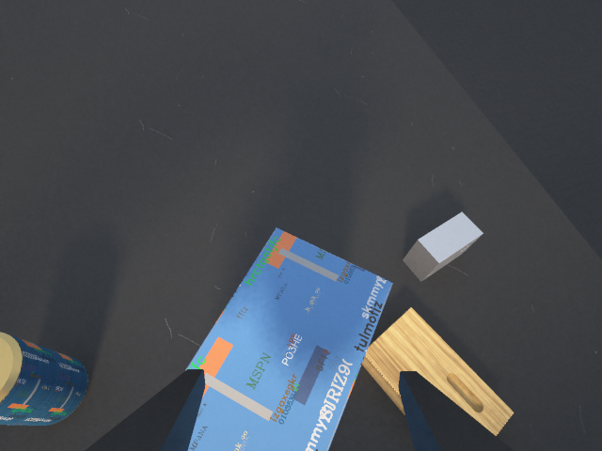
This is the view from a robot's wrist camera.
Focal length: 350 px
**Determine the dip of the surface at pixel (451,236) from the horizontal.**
0°

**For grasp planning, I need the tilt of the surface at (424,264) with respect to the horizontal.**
90°

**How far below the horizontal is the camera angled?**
59°

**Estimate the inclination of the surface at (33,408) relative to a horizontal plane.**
90°

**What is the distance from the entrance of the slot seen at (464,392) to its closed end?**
8 mm

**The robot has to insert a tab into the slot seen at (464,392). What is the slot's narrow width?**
12 mm

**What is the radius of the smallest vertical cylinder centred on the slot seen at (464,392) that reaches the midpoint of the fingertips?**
187 mm

